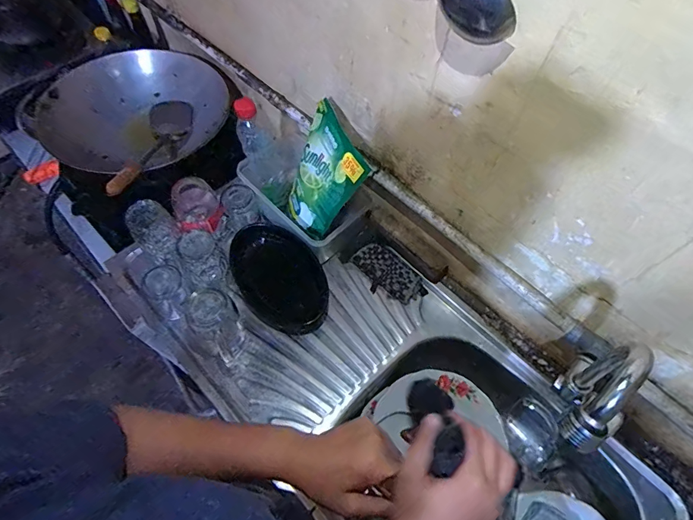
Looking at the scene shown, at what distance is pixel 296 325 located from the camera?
73.7 cm

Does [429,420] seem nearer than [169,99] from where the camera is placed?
Yes

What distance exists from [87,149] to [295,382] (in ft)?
2.689

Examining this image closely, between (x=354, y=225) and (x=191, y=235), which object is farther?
(x=354, y=225)

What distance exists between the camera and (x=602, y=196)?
0.463 m

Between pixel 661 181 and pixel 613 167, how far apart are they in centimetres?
4.6

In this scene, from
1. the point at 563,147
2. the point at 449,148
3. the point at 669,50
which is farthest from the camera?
the point at 449,148

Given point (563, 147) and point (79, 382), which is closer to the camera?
point (563, 147)

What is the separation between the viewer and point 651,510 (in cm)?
60.2

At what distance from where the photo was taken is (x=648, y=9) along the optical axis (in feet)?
1.097

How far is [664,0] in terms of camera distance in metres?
0.324

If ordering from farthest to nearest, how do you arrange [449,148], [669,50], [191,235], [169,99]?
[169,99] → [191,235] → [449,148] → [669,50]

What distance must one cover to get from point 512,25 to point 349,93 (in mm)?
306

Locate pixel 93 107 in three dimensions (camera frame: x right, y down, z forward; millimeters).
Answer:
(-584, -351, 962)

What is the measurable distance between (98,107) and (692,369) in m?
1.203

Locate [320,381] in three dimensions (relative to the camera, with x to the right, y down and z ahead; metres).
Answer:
(-0.043, 0.203, 0.697)

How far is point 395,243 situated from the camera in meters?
0.785

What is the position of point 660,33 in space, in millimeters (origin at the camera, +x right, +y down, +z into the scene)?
(254, -183, 338)

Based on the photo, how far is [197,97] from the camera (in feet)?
3.152

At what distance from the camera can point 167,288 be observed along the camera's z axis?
0.690 meters

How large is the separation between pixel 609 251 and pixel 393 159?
0.344 m

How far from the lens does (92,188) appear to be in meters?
0.931

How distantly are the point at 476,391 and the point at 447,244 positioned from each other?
0.257 meters
